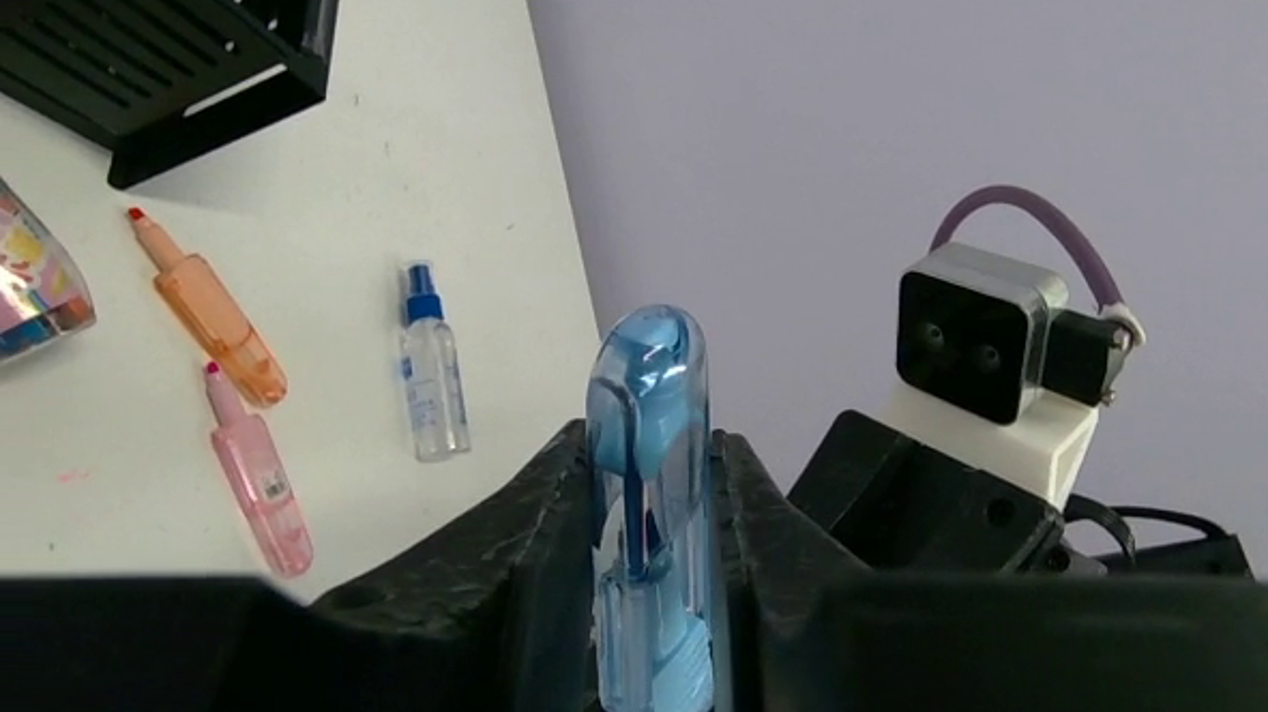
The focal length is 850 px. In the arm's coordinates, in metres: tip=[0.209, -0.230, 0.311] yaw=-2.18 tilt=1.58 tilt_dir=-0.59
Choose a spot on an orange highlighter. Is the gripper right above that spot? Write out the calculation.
Orange highlighter: at (211, 307)
Spot straight below the gripper: left of the picture
Error right in the picture: about 0.063 m
Error up in the picture: about 0.198 m
Picture right, in the arm's axes = (cos(yaw), sin(yaw)) = (cos(-2.18), sin(-2.18)) = (-0.572, -0.820)
Picture up, in the arm's axes = (-sin(yaw), cos(yaw)) = (0.820, -0.572)
Move = error right * picture right + error up * picture up = 0.063 * (-0.572, -0.820) + 0.198 * (0.820, -0.572) = (0.126, -0.165) m
Target = tip + move = (0.209, -0.230) + (0.126, -0.165) = (0.335, -0.395) m
Length of the move = sqrt(0.126^2 + (-0.165)^2) = 0.208 m
Lined up (within 0.02 m)? 0.208 >= 0.02, so no
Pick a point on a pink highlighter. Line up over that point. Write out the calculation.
Pink highlighter: at (258, 475)
Spot straight below the gripper: left of the picture
Error right in the picture: about 0.125 m
Error up in the picture: about 0.139 m
Picture right, in the arm's axes = (cos(yaw), sin(yaw)) = (cos(-2.18), sin(-2.18)) = (-0.572, -0.820)
Picture up, in the arm's axes = (-sin(yaw), cos(yaw)) = (0.820, -0.572)
Move = error right * picture right + error up * picture up = 0.125 * (-0.572, -0.820) + 0.139 * (0.820, -0.572) = (0.042, -0.182) m
Target = tip + move = (0.209, -0.230) + (0.042, -0.182) = (0.251, -0.412) m
Length of the move = sqrt(0.042^2 + (-0.182)^2) = 0.187 m
Lined up before the move (within 0.02 m)? 0.187 >= 0.02, so no
